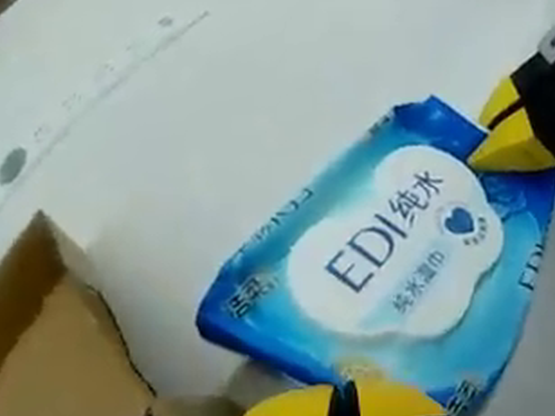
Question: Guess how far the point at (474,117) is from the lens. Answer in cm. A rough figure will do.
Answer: 23 centimetres

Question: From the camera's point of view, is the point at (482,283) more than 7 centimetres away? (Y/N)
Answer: Y

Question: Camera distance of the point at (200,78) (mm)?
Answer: 298 millimetres

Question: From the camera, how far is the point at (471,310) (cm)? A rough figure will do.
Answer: 14 centimetres

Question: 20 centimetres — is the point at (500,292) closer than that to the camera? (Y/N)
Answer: Y

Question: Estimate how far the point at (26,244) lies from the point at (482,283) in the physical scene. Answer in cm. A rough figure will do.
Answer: 25 centimetres

